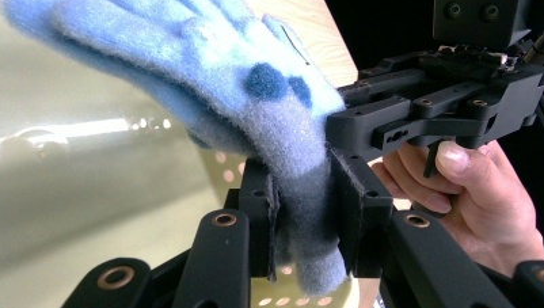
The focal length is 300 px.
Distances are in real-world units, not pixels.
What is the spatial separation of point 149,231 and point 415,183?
18.0 centimetres

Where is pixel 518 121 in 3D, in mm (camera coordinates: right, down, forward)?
(133, -18, 155)

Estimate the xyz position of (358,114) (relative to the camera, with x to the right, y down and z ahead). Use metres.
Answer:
(0.036, -0.016, 0.122)

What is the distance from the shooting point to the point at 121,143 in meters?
0.188

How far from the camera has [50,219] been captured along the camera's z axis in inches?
5.84

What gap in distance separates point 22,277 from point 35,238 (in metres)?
0.017

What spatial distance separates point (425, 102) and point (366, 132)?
36 mm

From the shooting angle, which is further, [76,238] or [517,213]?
[517,213]

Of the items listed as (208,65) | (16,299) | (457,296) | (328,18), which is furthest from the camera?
(328,18)

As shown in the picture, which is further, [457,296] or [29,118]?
[29,118]

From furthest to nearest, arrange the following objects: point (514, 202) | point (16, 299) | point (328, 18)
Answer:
point (328, 18) > point (514, 202) > point (16, 299)

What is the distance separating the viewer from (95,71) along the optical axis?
192mm

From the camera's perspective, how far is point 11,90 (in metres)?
0.154

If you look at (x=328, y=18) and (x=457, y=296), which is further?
(x=328, y=18)

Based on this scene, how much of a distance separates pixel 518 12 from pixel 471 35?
0.074ft

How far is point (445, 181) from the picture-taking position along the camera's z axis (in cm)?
19.0

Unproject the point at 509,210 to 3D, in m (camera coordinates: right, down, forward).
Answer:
(0.156, 0.037, 0.189)

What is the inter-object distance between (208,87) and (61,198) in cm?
12.9

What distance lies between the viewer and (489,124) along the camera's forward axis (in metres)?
0.139

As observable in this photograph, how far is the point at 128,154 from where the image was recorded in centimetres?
18.9

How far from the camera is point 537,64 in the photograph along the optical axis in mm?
163

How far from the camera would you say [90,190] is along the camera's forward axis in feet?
0.543

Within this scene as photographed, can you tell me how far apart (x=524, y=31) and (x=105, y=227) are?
0.253 metres
